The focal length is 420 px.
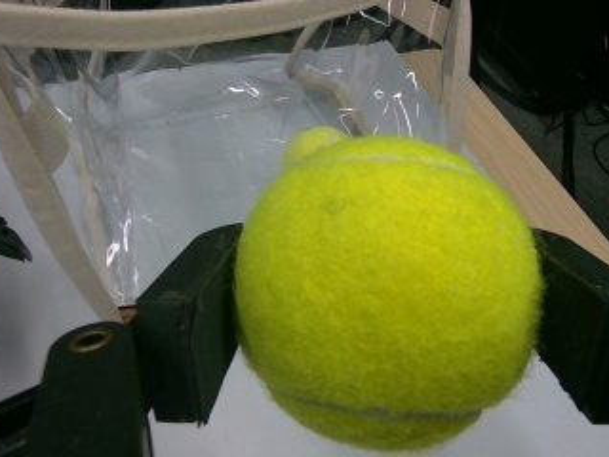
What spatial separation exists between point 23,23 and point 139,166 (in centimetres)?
25.4

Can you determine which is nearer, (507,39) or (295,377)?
(295,377)

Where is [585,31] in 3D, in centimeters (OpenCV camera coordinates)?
(88.8, -62.5, 122.0)

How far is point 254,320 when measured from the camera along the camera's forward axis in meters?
0.08

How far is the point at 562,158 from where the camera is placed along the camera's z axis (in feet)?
4.47

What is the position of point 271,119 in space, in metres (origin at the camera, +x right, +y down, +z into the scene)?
(-0.031, -0.105, 0.402)

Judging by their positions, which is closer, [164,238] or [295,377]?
[295,377]

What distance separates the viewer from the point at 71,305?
0.952ft

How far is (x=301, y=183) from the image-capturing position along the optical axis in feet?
0.26

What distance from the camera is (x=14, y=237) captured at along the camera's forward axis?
0.717ft

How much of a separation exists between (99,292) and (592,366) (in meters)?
0.21

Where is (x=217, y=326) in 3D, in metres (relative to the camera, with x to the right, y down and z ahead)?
(-0.016, 0.018, 0.079)

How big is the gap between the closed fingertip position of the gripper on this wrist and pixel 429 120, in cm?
35.7

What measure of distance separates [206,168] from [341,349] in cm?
31.6

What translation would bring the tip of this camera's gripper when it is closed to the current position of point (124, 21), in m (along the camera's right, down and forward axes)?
(-0.068, -0.062, 0.005)

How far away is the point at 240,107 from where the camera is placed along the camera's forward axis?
403 millimetres

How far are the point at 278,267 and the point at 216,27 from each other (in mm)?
89

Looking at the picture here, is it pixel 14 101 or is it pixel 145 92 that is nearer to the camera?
pixel 14 101

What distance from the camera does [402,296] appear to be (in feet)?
0.22

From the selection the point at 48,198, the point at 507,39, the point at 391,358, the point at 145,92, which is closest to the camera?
the point at 391,358

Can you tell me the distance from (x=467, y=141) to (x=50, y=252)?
15.82 inches

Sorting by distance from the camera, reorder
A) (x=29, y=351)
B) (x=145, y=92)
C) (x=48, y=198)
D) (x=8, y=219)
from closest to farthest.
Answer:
(x=48, y=198) < (x=29, y=351) < (x=8, y=219) < (x=145, y=92)

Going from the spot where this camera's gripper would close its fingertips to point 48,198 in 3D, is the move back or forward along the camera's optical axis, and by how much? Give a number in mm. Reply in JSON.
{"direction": "forward", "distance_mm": 47}

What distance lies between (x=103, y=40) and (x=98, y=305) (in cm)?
14.3

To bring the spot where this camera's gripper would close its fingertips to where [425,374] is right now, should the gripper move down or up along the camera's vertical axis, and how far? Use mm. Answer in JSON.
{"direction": "down", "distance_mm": 18}

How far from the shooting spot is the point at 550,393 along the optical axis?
0.29 m

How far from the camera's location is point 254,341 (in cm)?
8.0
